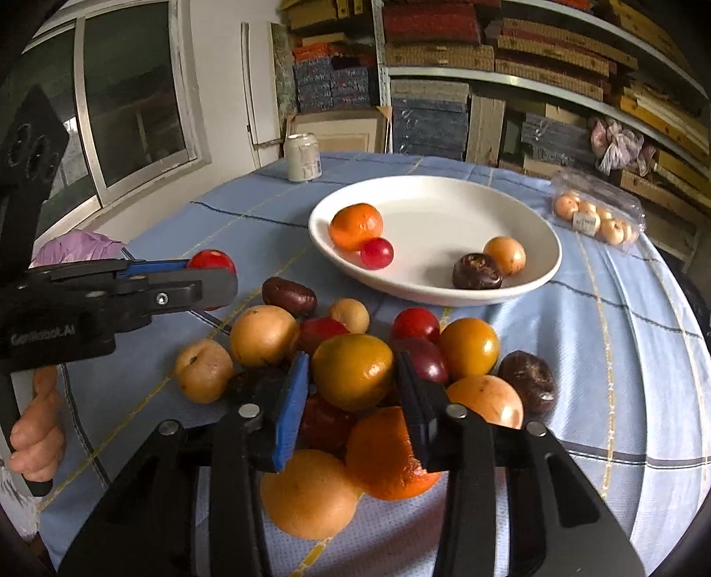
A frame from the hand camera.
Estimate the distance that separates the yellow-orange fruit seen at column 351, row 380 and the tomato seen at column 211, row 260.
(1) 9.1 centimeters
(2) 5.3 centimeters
(1)
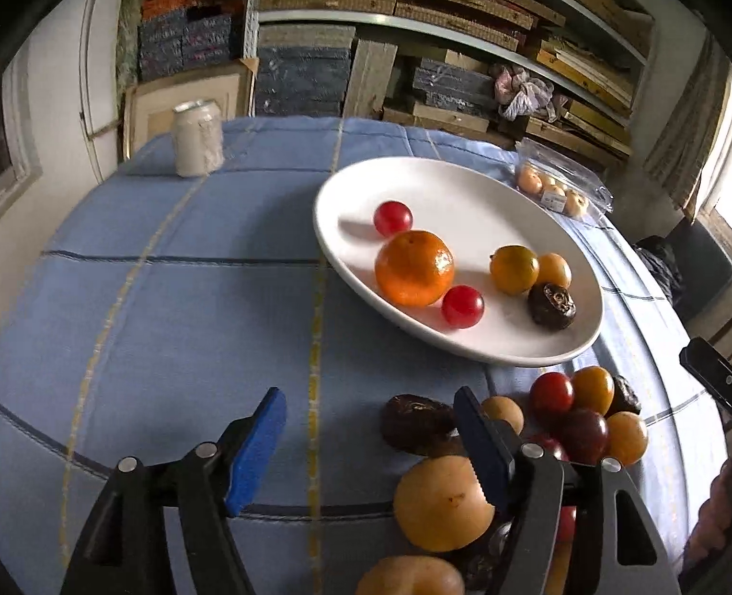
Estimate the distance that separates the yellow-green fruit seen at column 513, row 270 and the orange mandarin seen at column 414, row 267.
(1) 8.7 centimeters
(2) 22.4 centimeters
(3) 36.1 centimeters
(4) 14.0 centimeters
(1)
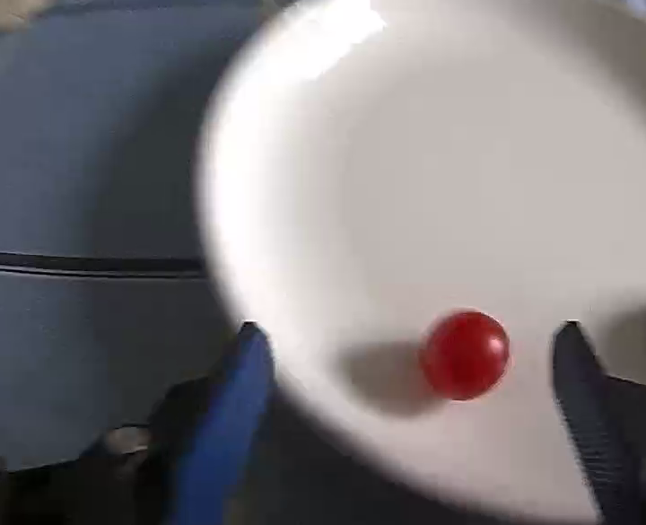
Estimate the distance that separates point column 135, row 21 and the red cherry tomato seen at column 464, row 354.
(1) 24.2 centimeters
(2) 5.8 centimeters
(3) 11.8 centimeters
(1)
